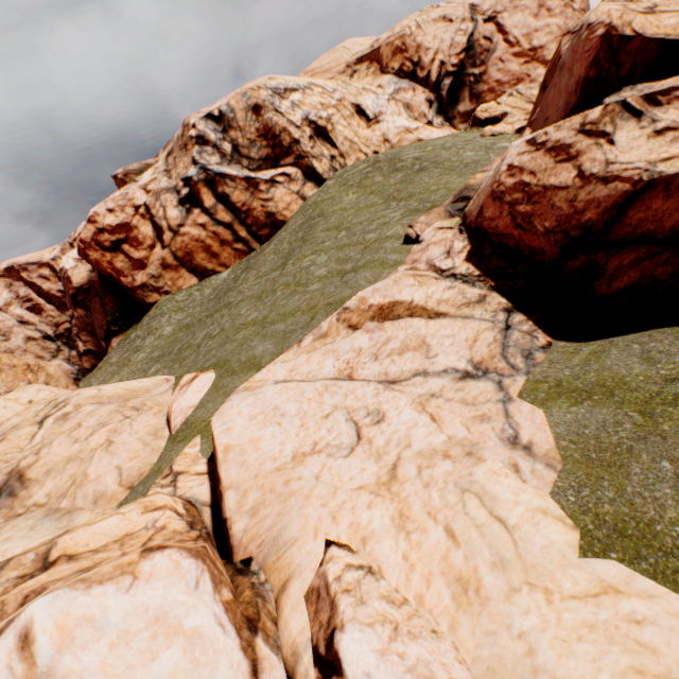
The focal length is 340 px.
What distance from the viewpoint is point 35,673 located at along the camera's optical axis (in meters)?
3.44

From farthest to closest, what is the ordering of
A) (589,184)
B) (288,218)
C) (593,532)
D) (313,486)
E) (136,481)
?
1. (288,218)
2. (136,481)
3. (589,184)
4. (313,486)
5. (593,532)

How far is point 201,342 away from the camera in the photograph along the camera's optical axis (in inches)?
772

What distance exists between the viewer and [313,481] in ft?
21.3

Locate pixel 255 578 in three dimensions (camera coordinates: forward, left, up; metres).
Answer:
(5.13, 1.27, -3.61)

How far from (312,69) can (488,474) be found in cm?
6353

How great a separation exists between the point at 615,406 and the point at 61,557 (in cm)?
995

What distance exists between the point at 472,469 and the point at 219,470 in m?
5.12

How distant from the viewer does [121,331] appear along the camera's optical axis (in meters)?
38.8

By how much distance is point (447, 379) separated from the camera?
835 cm

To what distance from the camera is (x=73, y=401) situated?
49.0 ft

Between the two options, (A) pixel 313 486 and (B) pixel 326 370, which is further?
(B) pixel 326 370

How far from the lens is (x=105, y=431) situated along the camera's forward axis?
487 inches

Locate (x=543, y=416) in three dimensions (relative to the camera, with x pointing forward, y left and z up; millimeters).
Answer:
(6938, -4173, -1572)

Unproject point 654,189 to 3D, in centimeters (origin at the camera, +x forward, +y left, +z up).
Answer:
(694, -643, 307)

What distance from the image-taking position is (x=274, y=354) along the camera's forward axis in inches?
495

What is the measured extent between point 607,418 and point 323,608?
5.86 metres

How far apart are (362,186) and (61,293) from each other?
49.1 metres

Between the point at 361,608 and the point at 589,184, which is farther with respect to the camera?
the point at 589,184

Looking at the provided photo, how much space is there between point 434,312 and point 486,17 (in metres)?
55.1

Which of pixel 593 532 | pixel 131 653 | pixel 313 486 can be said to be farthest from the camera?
pixel 313 486

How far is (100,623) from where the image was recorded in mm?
3686

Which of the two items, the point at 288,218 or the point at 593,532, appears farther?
the point at 288,218
